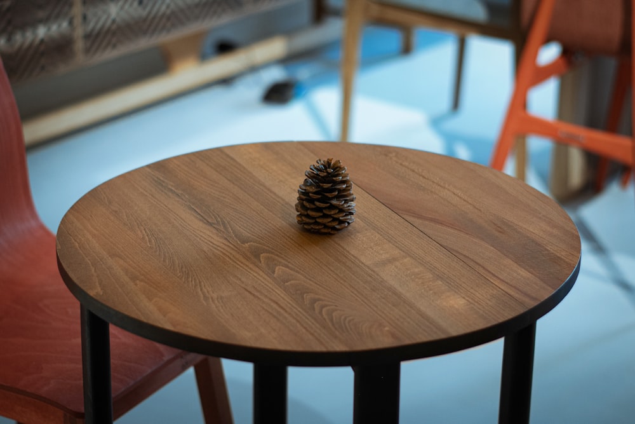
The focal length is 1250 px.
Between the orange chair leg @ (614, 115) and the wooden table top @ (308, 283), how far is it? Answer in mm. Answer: 1352
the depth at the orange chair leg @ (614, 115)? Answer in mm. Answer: 2804
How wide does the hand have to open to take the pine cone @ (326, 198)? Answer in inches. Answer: 3.1
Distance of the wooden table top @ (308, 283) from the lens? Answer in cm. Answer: 167.5
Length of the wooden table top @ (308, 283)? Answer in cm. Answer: 71.3
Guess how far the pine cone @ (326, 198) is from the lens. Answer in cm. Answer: 174.1
